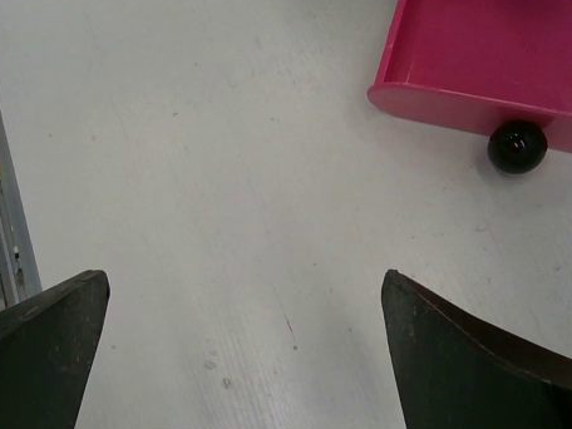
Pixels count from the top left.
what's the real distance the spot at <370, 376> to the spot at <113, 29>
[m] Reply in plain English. Approximately 0.319 metres.
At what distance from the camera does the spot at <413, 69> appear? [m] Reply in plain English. About 0.322 metres from the camera.
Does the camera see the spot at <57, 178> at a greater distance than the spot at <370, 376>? Yes
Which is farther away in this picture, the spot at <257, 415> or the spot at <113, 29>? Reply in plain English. The spot at <113, 29> is further away.
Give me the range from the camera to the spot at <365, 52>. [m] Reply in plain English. 0.341 metres or so.
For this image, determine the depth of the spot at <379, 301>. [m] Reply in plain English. The spot at <379, 301> sits about 0.297 metres away.
